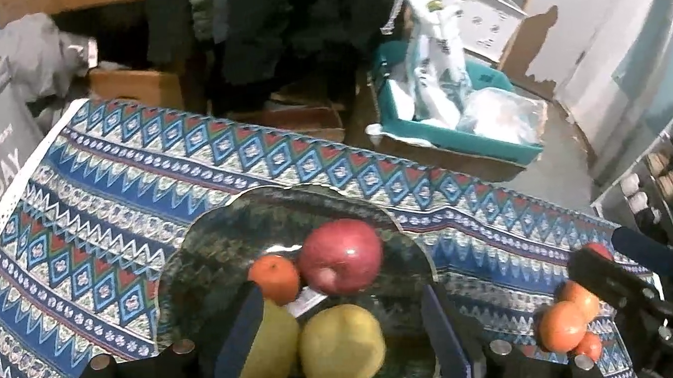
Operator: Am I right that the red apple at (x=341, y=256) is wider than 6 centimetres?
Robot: yes
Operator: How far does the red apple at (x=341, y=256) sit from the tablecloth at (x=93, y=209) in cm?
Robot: 28.9 centimetres
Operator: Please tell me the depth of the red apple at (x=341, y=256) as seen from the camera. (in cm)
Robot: 24.7 centimetres
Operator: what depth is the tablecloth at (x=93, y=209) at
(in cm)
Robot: 26.9 centimetres
